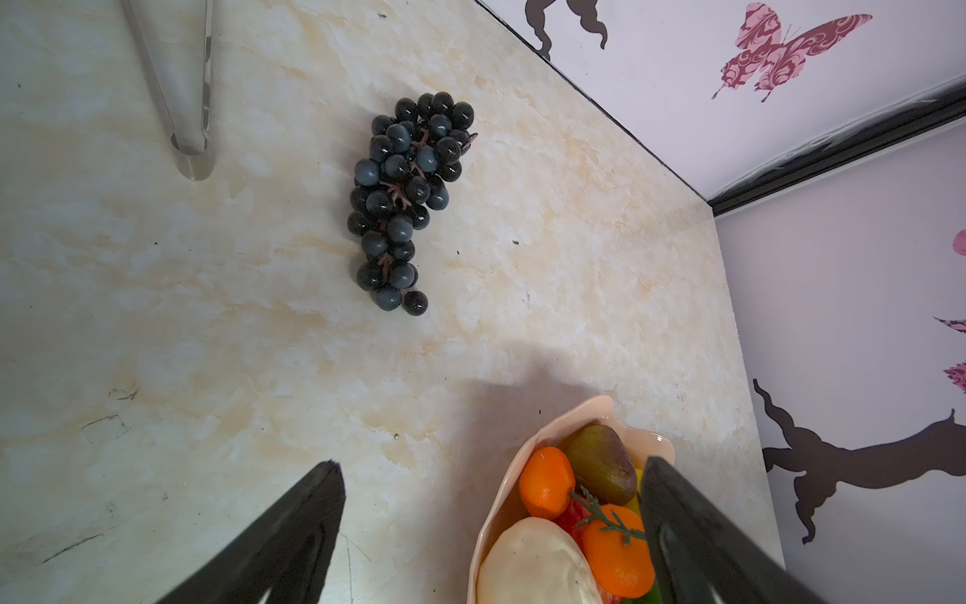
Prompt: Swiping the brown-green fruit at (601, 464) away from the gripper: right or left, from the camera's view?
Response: Right.

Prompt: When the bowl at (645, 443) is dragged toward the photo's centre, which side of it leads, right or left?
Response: Left.

